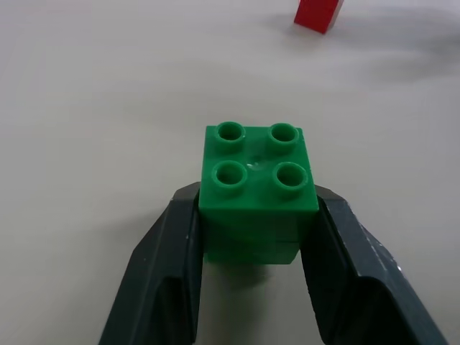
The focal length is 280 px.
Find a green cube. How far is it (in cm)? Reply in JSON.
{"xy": [258, 188], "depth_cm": 7.5}
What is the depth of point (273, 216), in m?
0.07
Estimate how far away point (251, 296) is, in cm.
8.7
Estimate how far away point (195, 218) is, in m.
0.07
